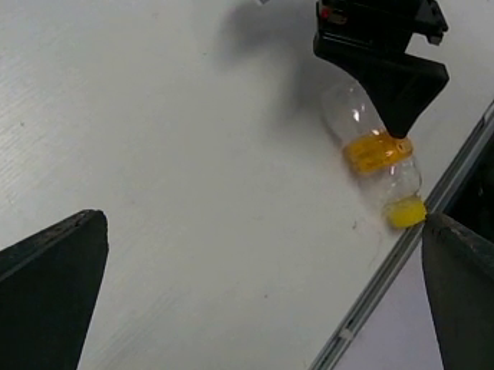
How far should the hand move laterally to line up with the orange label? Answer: right: 84 mm
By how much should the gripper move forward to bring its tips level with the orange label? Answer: 237 mm
